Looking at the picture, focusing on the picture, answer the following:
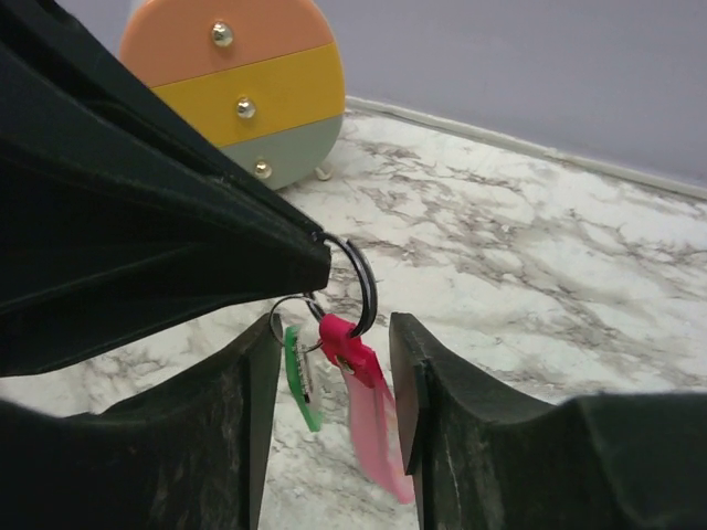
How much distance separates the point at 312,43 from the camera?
0.445 meters

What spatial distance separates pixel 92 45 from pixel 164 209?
3.3cm

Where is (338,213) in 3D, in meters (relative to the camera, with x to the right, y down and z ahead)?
(-0.021, -0.066, 0.537)

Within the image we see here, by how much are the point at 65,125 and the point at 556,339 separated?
40.4 centimetres

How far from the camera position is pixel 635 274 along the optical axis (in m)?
0.429

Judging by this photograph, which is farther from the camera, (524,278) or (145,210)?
(524,278)

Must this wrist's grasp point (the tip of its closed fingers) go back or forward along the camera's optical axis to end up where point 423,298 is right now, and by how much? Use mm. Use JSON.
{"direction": "forward", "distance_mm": 287}

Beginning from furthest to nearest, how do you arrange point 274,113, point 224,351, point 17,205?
1. point 274,113
2. point 224,351
3. point 17,205

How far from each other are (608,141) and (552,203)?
12.9 cm

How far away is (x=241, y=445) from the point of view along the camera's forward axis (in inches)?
3.60

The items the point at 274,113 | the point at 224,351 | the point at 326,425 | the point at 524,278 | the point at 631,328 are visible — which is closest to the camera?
the point at 224,351

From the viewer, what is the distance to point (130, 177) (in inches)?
2.88

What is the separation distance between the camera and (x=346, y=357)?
12.0cm

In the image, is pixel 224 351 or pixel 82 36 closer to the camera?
pixel 82 36

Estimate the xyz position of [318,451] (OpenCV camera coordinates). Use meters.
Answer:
(-0.029, 0.147, 0.346)

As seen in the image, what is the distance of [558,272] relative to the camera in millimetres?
441

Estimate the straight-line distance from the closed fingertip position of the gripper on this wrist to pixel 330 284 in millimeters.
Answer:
313

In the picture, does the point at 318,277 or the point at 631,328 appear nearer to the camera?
the point at 318,277

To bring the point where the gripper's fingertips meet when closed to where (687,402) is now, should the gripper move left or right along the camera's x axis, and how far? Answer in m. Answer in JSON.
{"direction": "right", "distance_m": 0.034}

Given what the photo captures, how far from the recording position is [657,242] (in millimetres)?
454

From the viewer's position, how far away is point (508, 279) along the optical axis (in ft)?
1.448

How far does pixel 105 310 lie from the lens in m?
0.102

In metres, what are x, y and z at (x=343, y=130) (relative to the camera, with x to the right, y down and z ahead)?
(-0.019, -0.209, 0.667)

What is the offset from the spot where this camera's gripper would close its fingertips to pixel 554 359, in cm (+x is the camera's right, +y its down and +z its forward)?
(18.0, 6.2, 22.8)

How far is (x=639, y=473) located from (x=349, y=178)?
0.570m

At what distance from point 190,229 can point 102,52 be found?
3.7 centimetres

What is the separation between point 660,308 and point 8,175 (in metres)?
0.477
